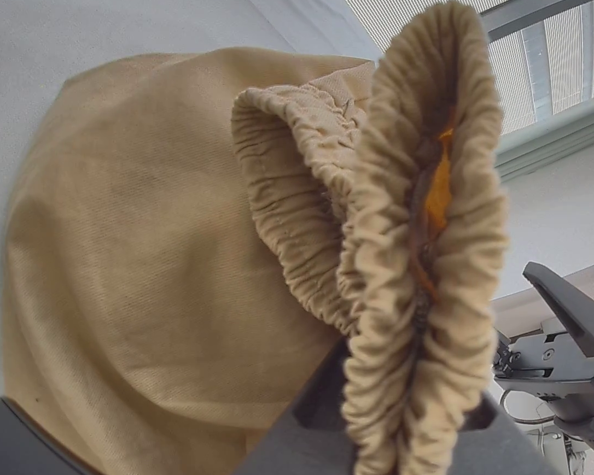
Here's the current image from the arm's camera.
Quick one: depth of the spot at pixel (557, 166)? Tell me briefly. Somewhere near 131cm.
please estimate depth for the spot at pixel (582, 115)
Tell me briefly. About 96cm.
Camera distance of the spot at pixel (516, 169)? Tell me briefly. Close to 142cm.
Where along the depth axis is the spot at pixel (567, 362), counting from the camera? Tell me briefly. Approximately 13cm.
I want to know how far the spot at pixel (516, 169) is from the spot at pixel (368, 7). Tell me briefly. Best guess: 137cm.
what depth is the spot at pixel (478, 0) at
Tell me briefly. Roughly 78cm.
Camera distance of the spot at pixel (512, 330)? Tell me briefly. 189cm or so.
